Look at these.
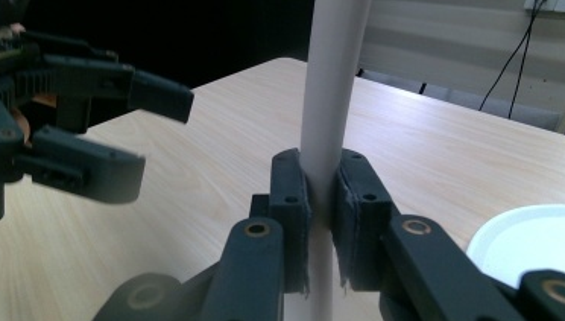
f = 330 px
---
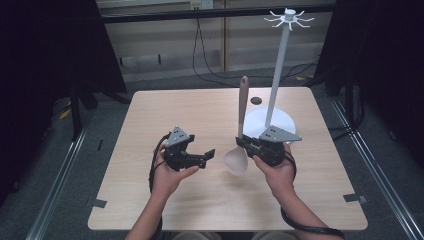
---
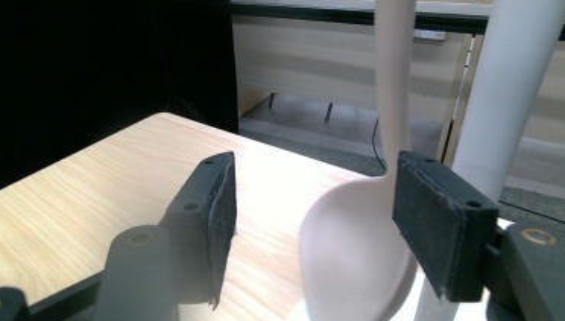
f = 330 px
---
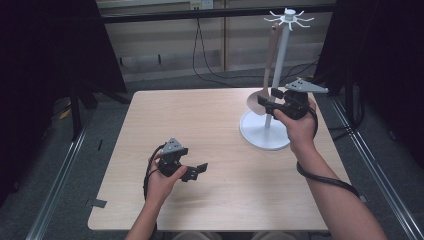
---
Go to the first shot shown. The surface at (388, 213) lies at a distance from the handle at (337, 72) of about 33 millimetres.
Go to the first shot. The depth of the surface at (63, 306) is 243 millimetres.
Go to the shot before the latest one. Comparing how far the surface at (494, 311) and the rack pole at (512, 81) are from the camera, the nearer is the surface at (494, 311).
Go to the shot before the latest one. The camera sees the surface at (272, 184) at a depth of 456 millimetres.
